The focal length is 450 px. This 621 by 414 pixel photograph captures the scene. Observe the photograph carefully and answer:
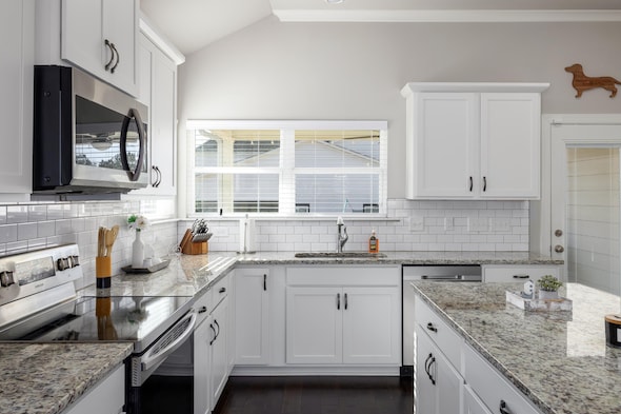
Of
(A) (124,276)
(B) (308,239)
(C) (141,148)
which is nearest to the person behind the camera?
(C) (141,148)

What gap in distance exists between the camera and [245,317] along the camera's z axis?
3.43 meters

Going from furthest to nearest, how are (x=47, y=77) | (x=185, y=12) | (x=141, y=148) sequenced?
(x=185, y=12) > (x=141, y=148) > (x=47, y=77)

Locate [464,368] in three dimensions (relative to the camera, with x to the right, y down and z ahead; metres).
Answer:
(0.54, 0.57, 1.60)

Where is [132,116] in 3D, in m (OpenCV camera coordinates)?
(-0.80, -0.40, 2.03)

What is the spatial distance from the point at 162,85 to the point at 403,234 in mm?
2341

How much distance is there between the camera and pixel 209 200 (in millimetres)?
4104

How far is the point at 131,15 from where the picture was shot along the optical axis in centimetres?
213

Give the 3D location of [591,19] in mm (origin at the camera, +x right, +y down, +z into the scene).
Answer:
(2497, -1668, 4045)

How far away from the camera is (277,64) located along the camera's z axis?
4054mm

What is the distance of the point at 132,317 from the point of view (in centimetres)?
177

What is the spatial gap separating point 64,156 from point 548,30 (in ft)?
13.6

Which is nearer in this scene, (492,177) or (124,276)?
(124,276)

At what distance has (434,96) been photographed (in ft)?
12.2

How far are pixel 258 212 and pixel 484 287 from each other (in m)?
2.30

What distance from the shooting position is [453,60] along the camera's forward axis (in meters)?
4.07

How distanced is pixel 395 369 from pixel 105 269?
2265 mm

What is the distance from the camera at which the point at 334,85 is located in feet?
13.3

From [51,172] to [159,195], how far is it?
1.41 meters

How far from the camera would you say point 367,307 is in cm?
345

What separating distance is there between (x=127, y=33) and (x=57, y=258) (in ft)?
3.53

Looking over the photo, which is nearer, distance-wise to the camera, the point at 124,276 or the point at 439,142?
the point at 124,276

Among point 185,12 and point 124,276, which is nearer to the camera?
point 124,276
